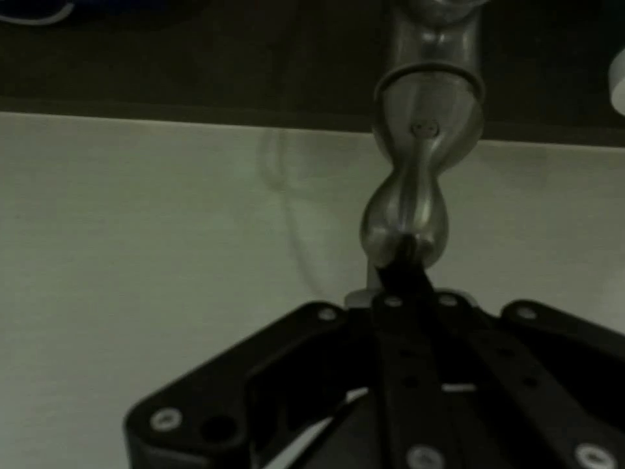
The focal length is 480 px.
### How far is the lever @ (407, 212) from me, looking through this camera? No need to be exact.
roughly 160 millimetres

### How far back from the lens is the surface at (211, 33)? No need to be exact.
roughly 342 millimetres

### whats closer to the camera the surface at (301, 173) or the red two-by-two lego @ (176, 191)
not visible

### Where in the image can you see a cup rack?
not in this picture

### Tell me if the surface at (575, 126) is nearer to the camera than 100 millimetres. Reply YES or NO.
NO

